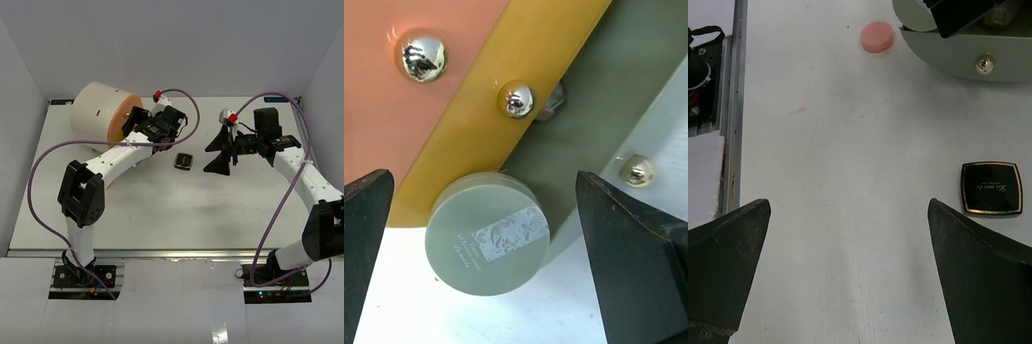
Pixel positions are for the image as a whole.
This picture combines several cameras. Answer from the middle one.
Jaw opening for the round grey-green jar near <488, 233>? A rough figure will do. Say it as you would aloud. -> Seventy-three millimetres
